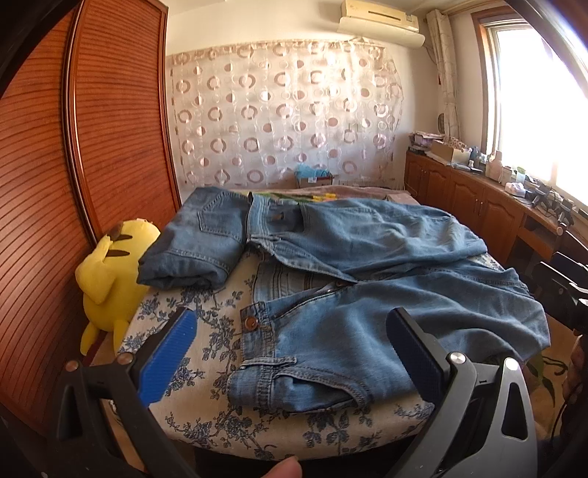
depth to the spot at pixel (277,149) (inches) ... 77.8
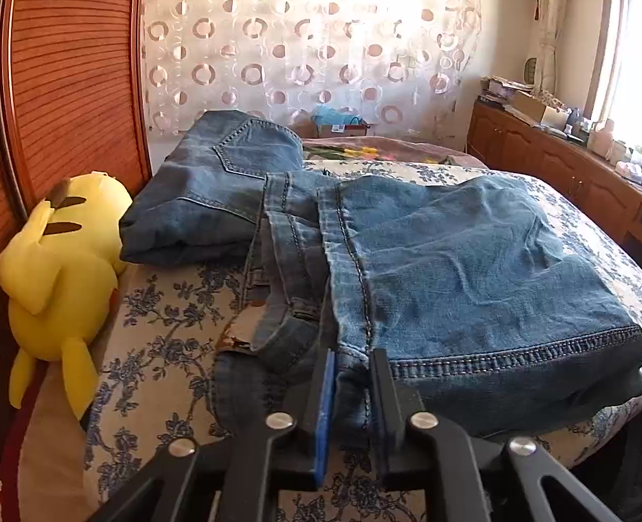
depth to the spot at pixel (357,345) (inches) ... 5.1
